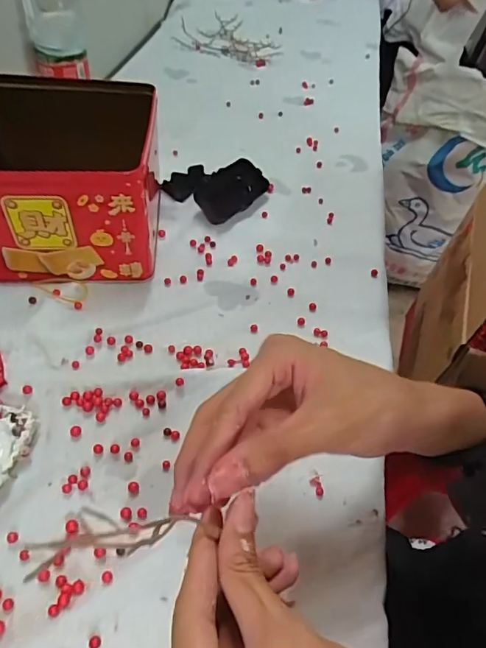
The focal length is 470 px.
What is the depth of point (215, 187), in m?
0.555
